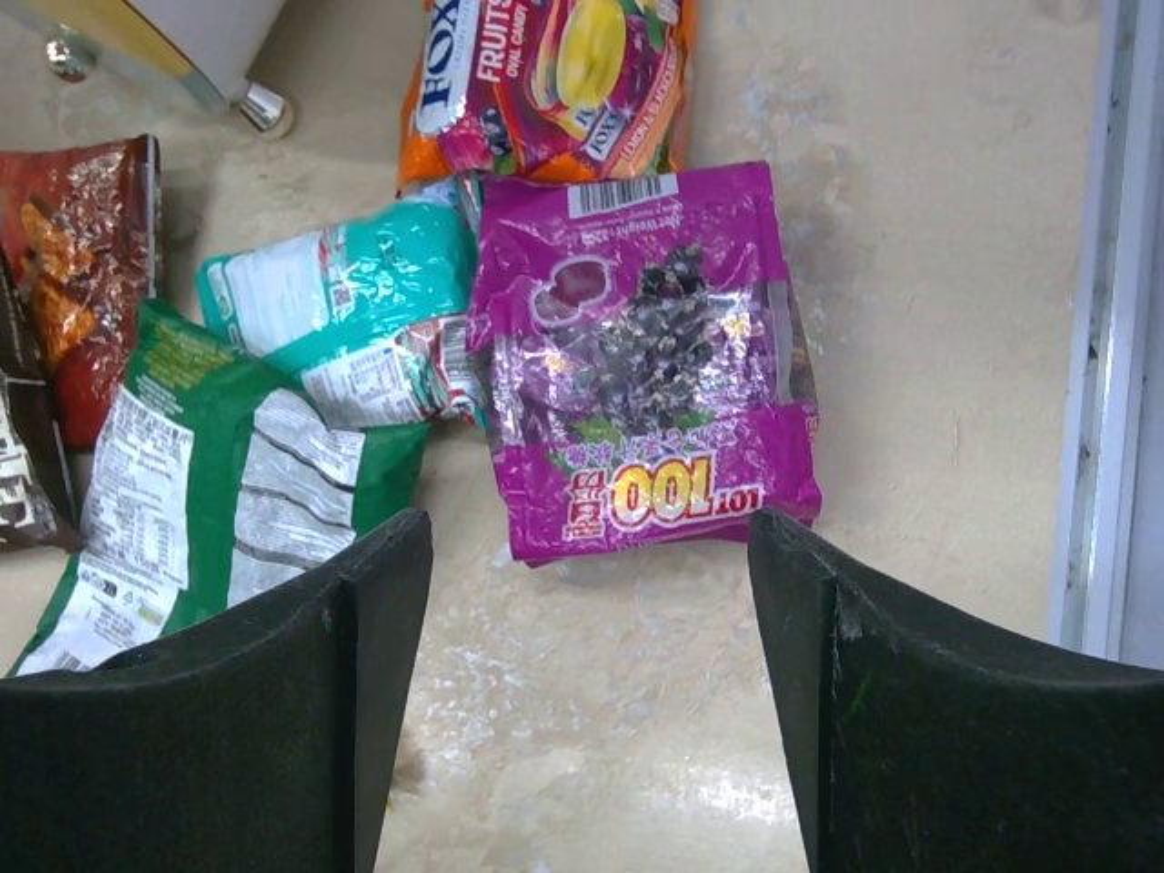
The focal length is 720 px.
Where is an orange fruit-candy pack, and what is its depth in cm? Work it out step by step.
Pixel: (535, 90)
Opposite edges: (408, 94), (690, 94)
Apparent size = 690 − 408 = 282 px
Physical size ≈ 14.0 cm
Distance from the camera = focal length × physical size / apparent size = 720 × 14.0 / 282 = 35.7 cm
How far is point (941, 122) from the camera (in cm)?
33.7
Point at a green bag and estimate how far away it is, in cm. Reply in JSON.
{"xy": [224, 491], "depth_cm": 33.7}
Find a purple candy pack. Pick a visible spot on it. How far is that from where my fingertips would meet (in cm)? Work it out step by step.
Where the fingertips would meet: at (588, 522), depth ≈ 15.0 cm
Purple candy pack: at (637, 335), depth ≈ 29.8 cm
Ahead = object depth − fingertip depth = 29.8 − 15.0 = 14.8 cm
Right of the fingertips ≈ 1.9 cm
Down from the fingertips ≈ -6.2 cm
Distance = √(ahead² + right² + down²) = √(14.8² + 1.9² + (-6.2)²) = 16.2 cm
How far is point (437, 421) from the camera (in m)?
0.368
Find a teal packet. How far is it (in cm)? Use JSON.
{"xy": [353, 308], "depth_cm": 34.3}
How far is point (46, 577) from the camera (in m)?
0.401
